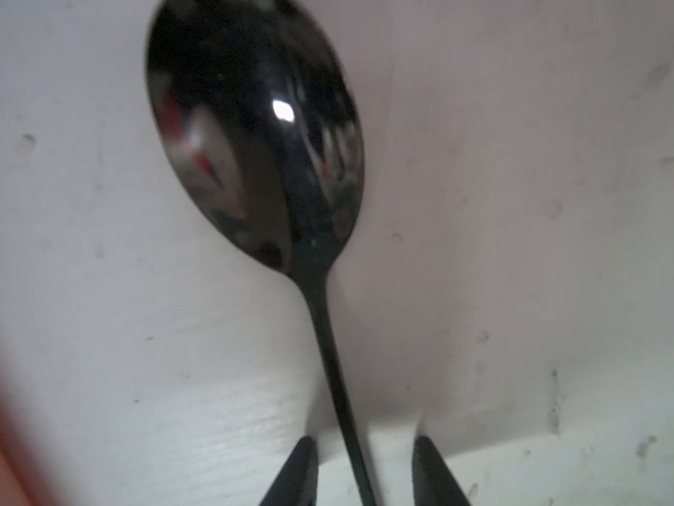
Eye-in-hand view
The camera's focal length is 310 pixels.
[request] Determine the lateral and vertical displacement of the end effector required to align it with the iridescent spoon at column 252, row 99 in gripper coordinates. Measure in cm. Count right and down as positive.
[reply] -2.4, -8.9
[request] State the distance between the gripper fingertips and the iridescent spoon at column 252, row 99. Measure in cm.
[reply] 9.3
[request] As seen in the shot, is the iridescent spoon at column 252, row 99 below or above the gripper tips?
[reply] above
